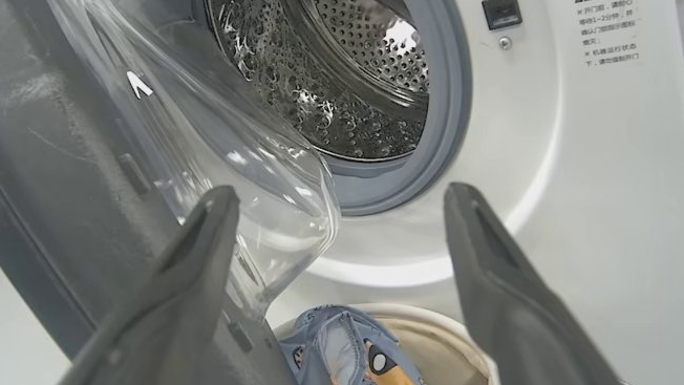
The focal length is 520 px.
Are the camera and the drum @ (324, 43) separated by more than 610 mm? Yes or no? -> yes
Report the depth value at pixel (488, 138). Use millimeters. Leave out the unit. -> 403
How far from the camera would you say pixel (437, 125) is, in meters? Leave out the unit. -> 0.410
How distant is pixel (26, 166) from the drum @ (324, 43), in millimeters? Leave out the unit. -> 691
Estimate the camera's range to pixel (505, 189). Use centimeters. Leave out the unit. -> 42.2
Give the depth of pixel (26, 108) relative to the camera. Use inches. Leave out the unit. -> 6.3
